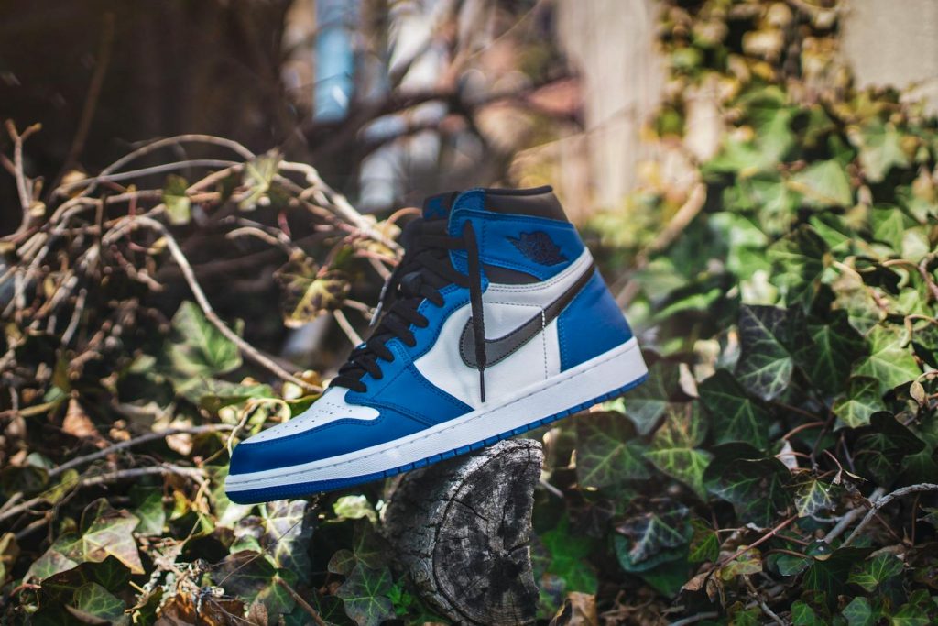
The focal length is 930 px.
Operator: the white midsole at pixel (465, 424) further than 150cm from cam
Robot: no
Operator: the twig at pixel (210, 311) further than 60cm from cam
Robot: yes
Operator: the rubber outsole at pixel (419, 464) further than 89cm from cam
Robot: no
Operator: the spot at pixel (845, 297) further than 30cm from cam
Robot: yes
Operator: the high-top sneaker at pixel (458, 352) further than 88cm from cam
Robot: no
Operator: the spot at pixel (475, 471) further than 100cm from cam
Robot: no
